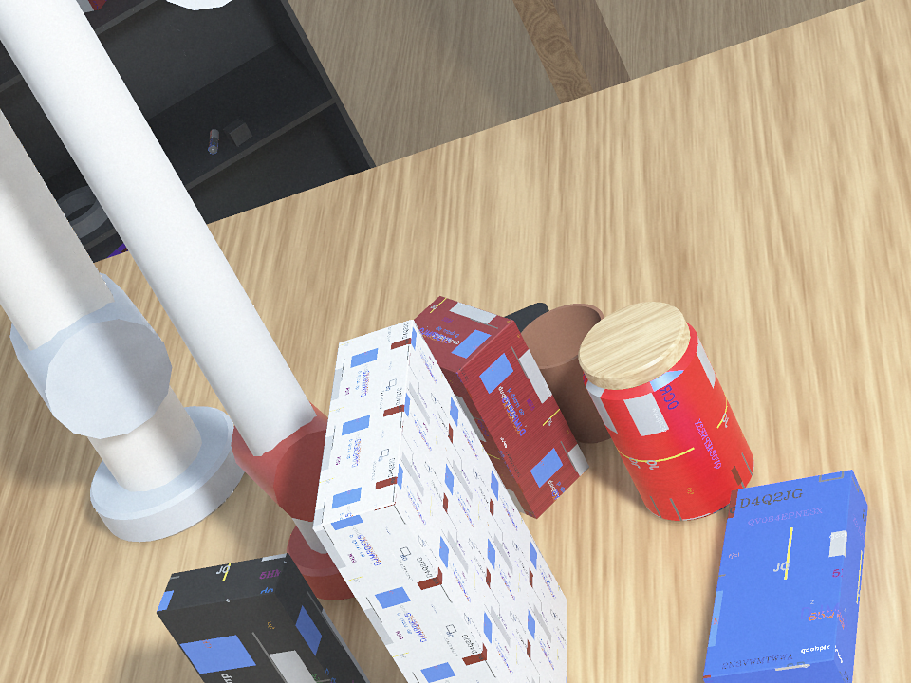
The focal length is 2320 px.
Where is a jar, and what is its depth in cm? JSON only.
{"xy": [665, 411], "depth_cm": 165.3}
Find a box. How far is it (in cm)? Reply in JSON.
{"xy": [431, 525], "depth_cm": 146.2}
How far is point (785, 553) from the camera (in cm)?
159.6
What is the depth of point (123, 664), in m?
1.873
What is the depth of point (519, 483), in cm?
177.7
